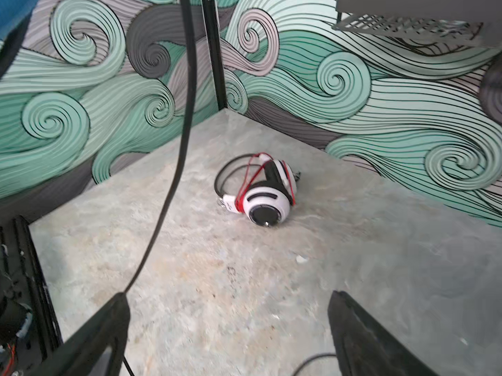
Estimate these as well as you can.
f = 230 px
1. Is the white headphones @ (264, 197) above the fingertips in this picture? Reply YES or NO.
YES
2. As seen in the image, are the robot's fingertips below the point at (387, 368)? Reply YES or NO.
NO
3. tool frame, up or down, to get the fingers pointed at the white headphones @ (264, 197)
down
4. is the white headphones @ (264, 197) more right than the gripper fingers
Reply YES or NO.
YES
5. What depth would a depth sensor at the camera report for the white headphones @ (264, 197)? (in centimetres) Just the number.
46.7
